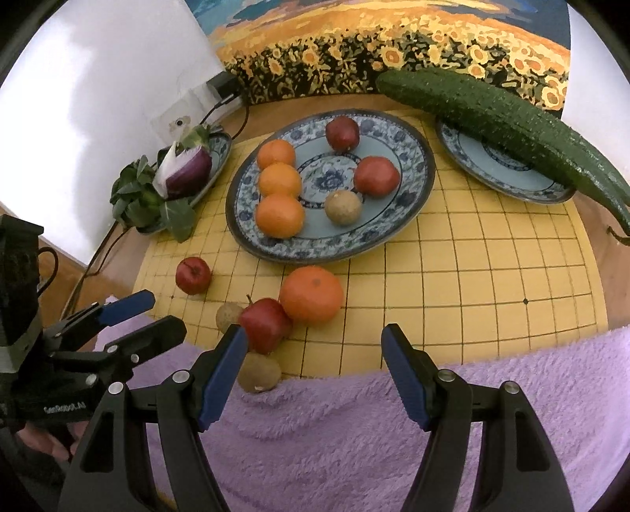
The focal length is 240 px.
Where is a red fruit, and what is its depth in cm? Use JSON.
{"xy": [193, 274], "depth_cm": 16.9}
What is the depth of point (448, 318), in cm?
12.2
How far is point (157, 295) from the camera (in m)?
0.211
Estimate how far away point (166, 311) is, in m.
0.196
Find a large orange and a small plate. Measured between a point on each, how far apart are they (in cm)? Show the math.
Large orange: pixel (311, 294), depth ≈ 12.5 cm
Small plate: pixel (327, 171), depth ≈ 19.6 cm
Offset in the image plane ≈ 9.5 cm
Depth offset = 19.6 − 12.5 = 7.1 cm
Straight-line distance = √(offset in the image plane² + depth offset²) = √(9.5² + 7.1²) = 11.9 cm
